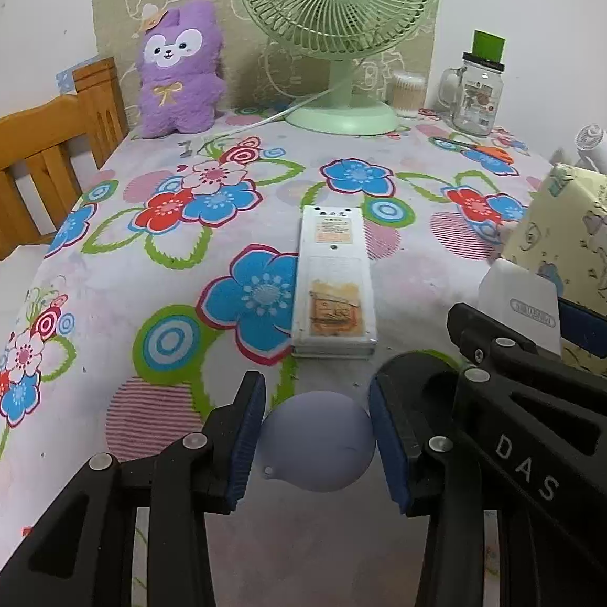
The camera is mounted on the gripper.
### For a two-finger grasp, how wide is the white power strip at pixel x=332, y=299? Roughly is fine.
4cm.

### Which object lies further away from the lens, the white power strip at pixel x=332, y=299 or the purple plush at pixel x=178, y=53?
The purple plush.

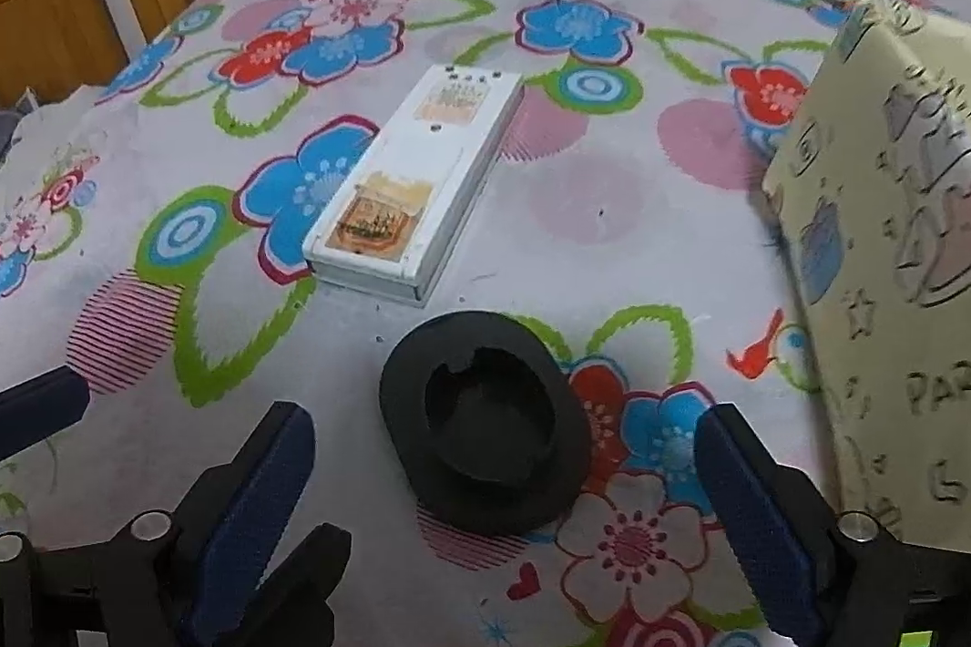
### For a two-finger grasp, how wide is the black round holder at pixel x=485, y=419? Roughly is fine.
5cm.

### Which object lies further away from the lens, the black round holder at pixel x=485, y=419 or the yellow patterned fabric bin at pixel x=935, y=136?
The black round holder.

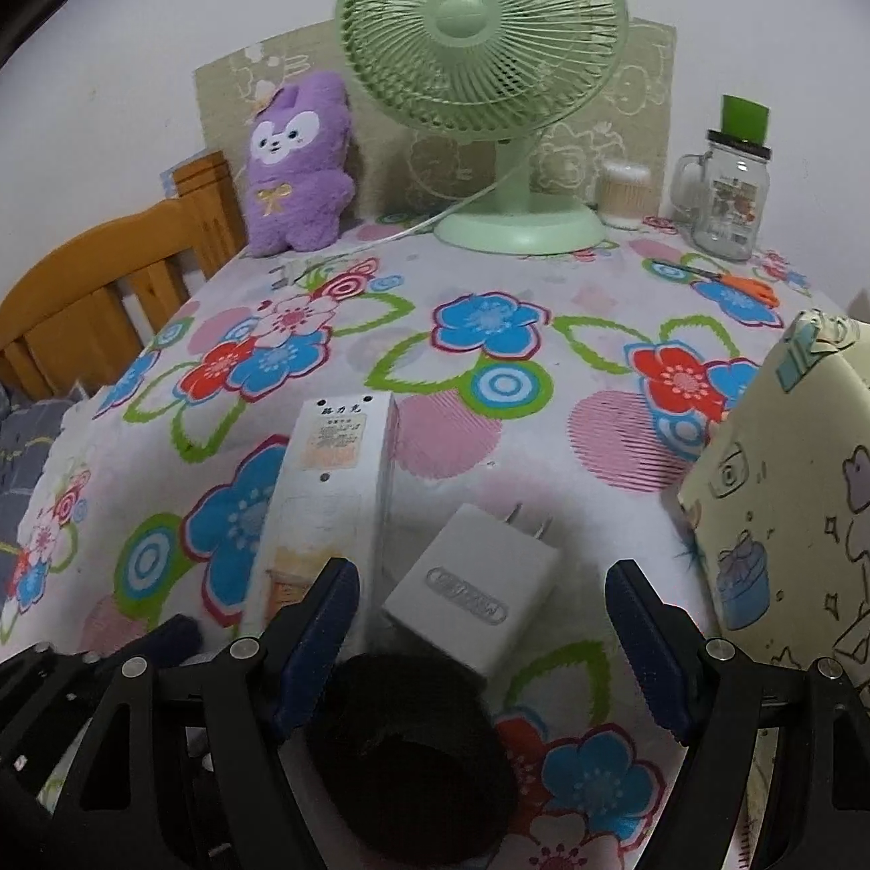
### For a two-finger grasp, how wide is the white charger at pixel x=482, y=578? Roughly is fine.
4cm.

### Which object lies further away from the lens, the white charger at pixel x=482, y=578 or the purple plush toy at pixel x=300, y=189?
The purple plush toy.

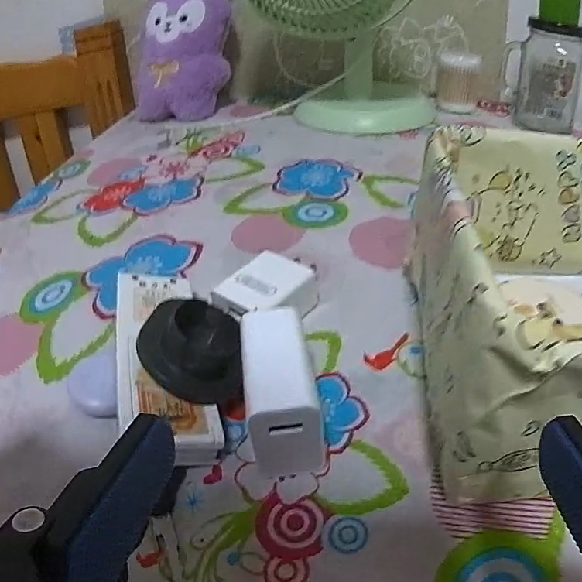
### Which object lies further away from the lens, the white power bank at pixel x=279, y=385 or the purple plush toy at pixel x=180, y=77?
The purple plush toy.

